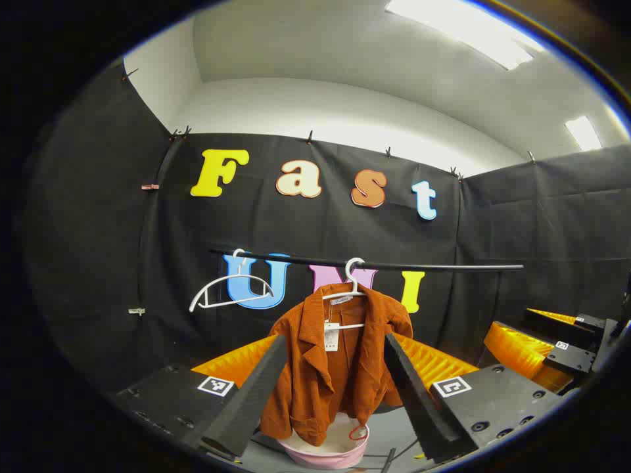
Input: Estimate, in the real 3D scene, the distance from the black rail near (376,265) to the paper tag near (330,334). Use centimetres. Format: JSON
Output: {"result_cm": 22.4}
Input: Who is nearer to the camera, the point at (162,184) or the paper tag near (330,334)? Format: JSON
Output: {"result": "paper tag near (330,334)"}
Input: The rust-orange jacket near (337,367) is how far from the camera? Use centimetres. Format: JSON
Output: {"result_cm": 46.9}
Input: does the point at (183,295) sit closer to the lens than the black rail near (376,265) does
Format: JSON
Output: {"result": false}
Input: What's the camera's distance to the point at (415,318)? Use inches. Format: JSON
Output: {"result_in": 40.1}
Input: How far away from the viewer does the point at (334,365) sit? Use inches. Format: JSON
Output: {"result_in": 18.4}
